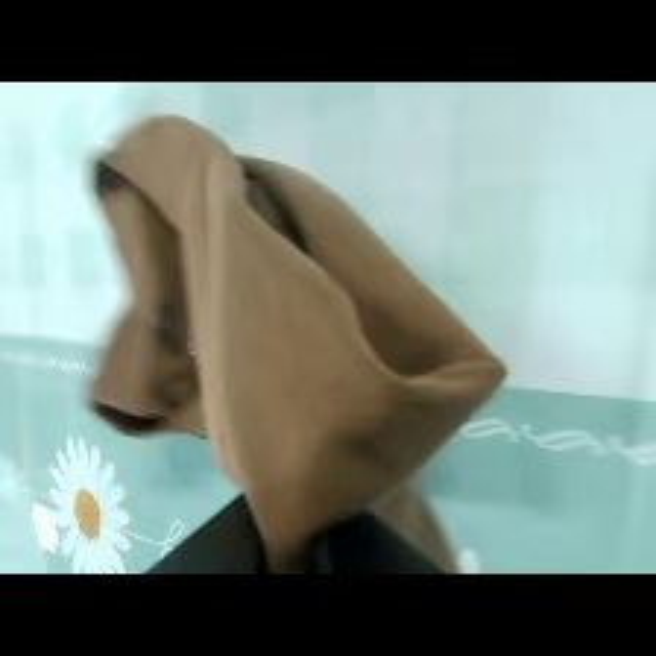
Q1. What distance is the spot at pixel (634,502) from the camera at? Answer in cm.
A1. about 25.4 cm

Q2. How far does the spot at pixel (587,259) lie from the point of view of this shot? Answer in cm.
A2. about 24.9 cm

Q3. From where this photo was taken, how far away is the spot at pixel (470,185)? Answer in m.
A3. about 0.275 m

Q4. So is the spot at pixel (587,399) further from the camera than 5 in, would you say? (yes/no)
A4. yes

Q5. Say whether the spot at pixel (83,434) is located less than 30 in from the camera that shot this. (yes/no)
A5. yes

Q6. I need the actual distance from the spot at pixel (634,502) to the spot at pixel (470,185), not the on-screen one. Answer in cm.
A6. about 13.9 cm

